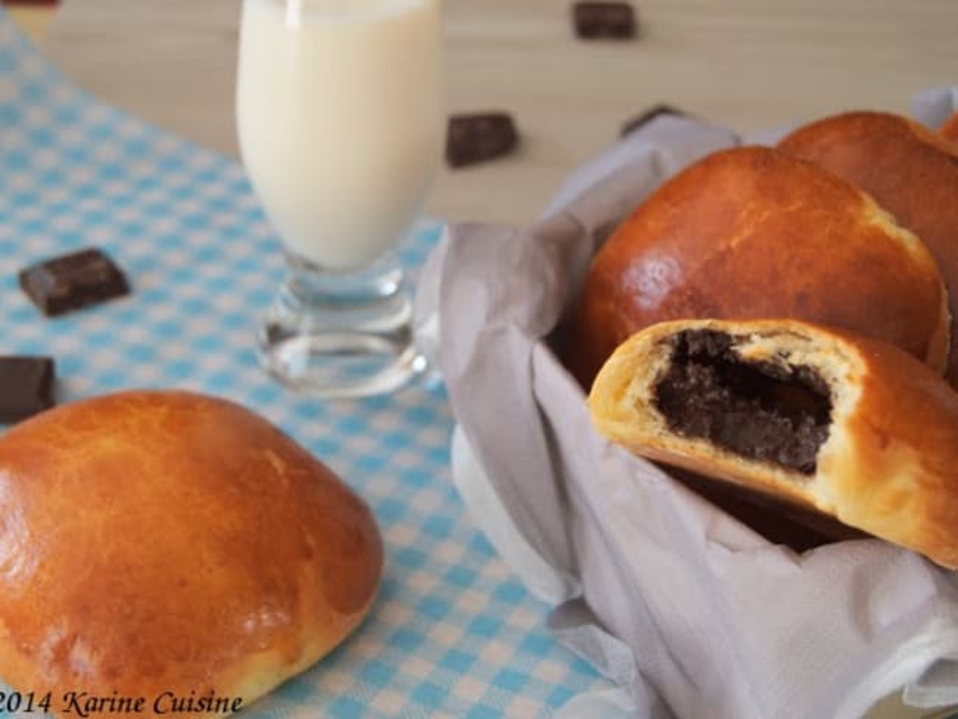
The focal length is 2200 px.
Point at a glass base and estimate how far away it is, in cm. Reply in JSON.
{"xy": [341, 330], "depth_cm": 66.5}
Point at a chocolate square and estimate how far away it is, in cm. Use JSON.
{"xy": [72, 282], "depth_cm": 67.0}
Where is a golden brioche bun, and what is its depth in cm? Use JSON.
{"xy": [761, 260], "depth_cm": 52.0}
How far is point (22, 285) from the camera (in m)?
0.681
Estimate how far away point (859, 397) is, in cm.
46.3
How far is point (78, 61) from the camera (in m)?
0.829
